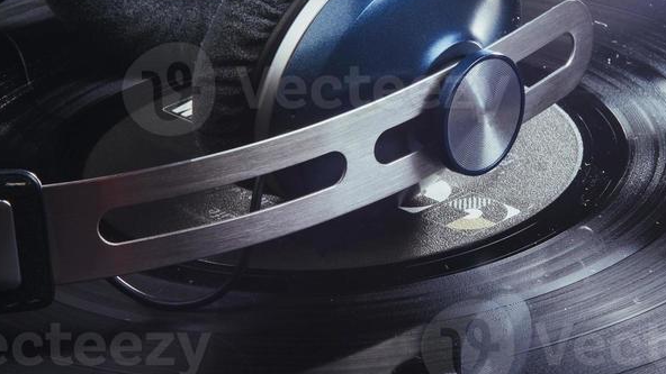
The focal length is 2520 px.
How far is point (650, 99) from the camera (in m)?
0.563
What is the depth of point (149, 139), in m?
0.544
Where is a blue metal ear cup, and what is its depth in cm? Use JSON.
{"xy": [354, 25], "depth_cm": 49.1}
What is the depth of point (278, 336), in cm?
48.4
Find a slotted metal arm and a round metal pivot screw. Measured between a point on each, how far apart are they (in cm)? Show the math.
Slotted metal arm: at (286, 153), depth ≈ 46.0 cm
Round metal pivot screw: at (480, 111), depth ≈ 49.6 cm
Gap in the image plane ≈ 3.5 cm
Depth gap = 49.6 - 46.0 = 3.6 cm
Total distance = √(gap in the image plane² + depth gap²) = √(3.5² + 3.6²) = 5.0 cm
